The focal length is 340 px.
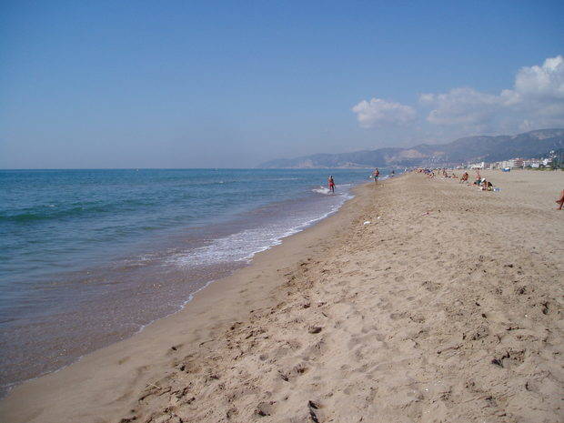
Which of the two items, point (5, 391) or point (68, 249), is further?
point (68, 249)

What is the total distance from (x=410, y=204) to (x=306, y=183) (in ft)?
142

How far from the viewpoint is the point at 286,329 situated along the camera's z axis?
452cm

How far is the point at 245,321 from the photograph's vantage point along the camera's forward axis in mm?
5258

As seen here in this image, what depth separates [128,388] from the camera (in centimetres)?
379

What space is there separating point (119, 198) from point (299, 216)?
1883 centimetres

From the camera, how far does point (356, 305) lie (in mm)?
4883

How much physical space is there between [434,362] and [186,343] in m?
3.19

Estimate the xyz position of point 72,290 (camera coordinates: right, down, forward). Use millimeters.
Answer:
(-4415, 1666, 7148)

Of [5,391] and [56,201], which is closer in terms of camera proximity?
[5,391]

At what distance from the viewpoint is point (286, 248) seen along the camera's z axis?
1039 centimetres

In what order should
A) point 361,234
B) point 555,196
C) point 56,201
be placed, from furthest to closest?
point 56,201
point 555,196
point 361,234

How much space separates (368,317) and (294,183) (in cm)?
5579

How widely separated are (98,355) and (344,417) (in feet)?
11.7

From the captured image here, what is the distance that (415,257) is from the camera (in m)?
6.79

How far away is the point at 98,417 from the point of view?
11.1ft

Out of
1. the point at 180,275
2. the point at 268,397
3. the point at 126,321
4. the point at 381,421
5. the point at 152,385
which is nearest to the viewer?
the point at 381,421

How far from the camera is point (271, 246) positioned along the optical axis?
10.9 meters

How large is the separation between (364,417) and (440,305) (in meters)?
2.30

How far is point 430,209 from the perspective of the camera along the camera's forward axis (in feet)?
44.7

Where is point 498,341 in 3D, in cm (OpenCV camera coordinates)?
(226, 135, 353)

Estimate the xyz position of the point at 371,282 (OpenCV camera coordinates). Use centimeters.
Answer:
(151, 120, 573)

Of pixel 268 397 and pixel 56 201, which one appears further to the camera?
pixel 56 201
